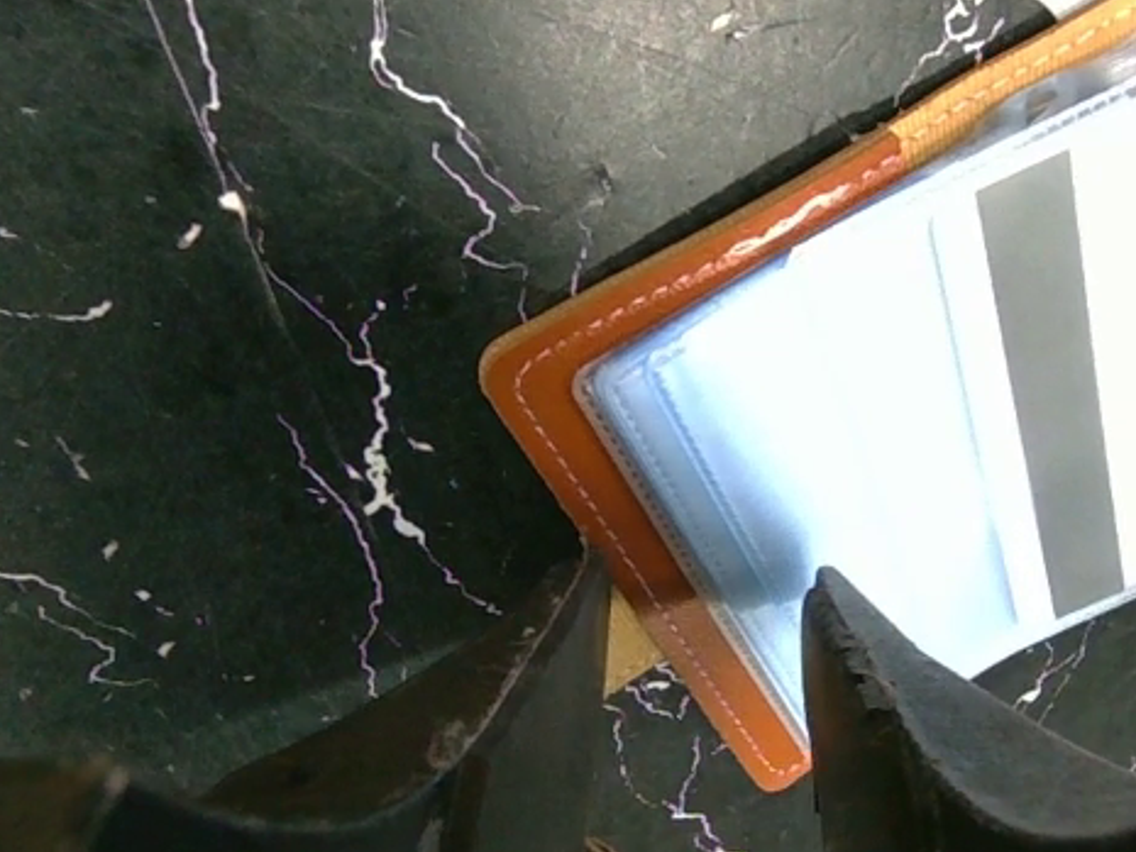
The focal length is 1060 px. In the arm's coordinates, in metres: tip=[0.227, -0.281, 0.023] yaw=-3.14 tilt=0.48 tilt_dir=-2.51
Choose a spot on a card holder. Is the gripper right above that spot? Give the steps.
Card holder: at (719, 438)
Spot straight below the gripper: (691, 570)
Offset right in the picture: about 0.004 m
Offset up in the picture: about 0.021 m
Picture right, in the arm's axes = (cos(yaw), sin(yaw)) = (cos(-3.14), sin(-3.14)) = (-1.000, -0.002)
Picture up, in the arm's axes = (-sin(yaw), cos(yaw)) = (0.002, -1.000)
Move = offset right * picture right + offset up * picture up = 0.004 * (-1.000, -0.002) + 0.021 * (0.002, -1.000) = (-0.004, -0.021) m
Goal = tip + move = (0.227, -0.281) + (-0.004, -0.021) = (0.223, -0.302) m
Distance to move = sqrt((-0.004)^2 + (-0.021)^2) = 0.021 m
Lined up (within 0.02 m)? 0.021 >= 0.02, so no
